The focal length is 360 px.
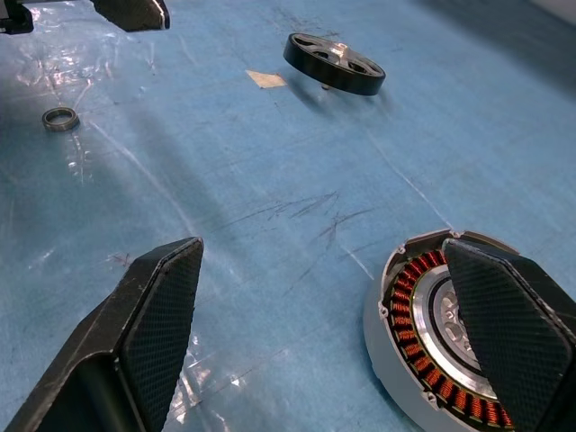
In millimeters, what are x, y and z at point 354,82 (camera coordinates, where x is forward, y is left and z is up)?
(272, -55, 104)

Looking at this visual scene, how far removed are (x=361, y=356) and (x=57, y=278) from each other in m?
0.147

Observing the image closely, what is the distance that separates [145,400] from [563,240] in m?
0.271

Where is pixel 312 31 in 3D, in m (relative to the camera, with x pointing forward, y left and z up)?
(0.370, -0.032, 0.194)

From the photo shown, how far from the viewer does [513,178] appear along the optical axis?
26.6cm

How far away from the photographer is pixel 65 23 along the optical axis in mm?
305

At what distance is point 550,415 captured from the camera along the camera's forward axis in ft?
0.206

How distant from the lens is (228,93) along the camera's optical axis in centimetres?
27.7

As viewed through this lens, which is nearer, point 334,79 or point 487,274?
point 487,274

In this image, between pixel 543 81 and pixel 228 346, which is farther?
pixel 543 81

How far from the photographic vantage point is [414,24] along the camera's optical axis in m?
0.424

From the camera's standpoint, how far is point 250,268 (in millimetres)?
184

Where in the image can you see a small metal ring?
(59,118)

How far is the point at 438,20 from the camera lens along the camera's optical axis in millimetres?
446

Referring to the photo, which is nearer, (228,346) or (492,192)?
(228,346)

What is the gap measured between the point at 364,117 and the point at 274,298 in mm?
178

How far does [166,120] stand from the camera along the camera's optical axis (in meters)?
0.246

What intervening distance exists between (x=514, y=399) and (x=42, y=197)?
0.220 m
